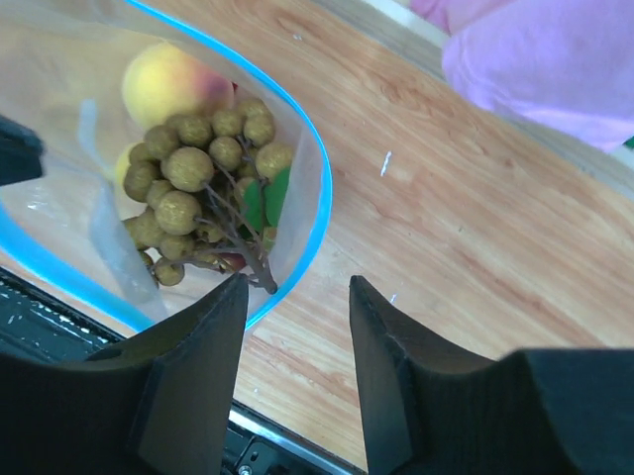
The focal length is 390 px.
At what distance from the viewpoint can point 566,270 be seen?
0.426 meters

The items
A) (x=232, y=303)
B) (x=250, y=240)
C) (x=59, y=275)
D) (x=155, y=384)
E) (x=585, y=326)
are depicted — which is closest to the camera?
(x=155, y=384)

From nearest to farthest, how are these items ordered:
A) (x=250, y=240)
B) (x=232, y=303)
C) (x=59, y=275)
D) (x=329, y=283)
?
(x=232, y=303)
(x=59, y=275)
(x=250, y=240)
(x=329, y=283)

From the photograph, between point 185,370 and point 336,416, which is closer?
point 185,370

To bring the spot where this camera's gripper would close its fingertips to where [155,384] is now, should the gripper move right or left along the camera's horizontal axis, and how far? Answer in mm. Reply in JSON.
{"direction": "left", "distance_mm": 20}

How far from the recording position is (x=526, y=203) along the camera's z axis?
41.8 cm

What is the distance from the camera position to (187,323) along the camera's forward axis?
0.311ft

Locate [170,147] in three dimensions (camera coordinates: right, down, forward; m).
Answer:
(-0.091, -0.055, 0.244)

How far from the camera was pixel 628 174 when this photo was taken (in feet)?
1.256

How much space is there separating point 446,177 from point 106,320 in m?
0.383

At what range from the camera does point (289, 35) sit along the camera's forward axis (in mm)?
386

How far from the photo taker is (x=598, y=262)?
16.89 inches

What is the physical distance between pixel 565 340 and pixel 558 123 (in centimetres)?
32.5

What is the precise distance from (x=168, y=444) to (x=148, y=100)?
0.849 ft

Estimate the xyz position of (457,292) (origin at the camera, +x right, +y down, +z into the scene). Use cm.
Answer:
(15.5, 6.2, 41.7)

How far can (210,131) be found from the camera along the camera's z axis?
253 mm

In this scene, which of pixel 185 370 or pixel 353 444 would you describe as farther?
pixel 353 444

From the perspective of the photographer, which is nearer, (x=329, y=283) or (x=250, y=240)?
(x=250, y=240)

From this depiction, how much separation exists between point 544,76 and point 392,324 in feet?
0.512

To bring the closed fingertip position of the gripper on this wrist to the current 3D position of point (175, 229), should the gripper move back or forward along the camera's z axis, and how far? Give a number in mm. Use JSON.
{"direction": "forward", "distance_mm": 85}

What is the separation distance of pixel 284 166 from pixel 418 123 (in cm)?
22.2

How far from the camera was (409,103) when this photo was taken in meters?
0.400

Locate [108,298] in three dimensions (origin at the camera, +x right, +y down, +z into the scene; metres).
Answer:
(-0.096, 0.030, 0.179)

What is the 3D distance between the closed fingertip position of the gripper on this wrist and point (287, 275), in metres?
0.031

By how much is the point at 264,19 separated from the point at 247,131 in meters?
0.202

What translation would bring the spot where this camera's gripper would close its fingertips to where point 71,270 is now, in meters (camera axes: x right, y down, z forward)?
(-0.105, -0.003, 0.027)

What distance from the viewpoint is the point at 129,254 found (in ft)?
0.680
